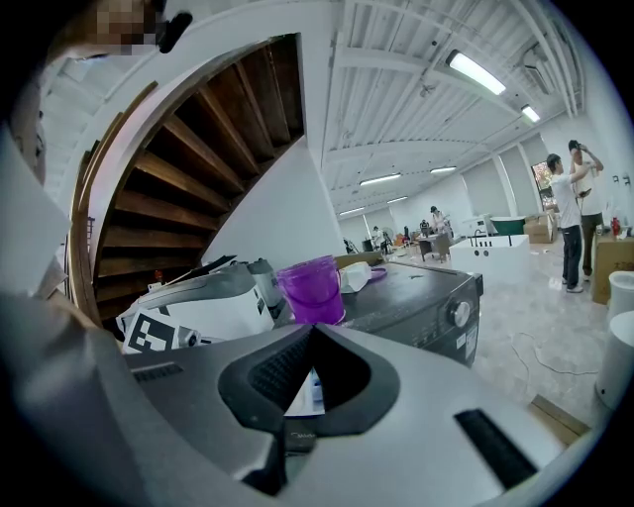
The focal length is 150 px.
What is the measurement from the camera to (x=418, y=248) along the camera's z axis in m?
4.037

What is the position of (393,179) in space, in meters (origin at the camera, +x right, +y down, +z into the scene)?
(2.137, -2.005, 3.697)

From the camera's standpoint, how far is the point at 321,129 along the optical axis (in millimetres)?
1474

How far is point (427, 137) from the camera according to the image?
2203 mm

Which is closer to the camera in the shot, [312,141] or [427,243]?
[312,141]

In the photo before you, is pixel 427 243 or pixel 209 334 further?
pixel 427 243

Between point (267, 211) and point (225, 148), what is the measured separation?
31.51 inches

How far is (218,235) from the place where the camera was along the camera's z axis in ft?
5.249

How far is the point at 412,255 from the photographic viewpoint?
416.0 centimetres

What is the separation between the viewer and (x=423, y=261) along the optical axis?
370.3 cm

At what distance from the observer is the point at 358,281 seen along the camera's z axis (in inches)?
21.53

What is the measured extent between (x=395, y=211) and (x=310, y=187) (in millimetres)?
3505

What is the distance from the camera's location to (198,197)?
3.550 feet

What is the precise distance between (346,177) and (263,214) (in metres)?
2.631

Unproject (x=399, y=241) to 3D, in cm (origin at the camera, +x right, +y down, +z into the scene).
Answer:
(250.9, -30.6, 422.5)

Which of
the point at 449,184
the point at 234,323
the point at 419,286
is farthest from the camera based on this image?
the point at 449,184

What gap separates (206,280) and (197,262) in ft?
5.196

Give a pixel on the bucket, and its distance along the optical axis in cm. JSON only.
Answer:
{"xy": [312, 290], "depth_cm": 33.7}
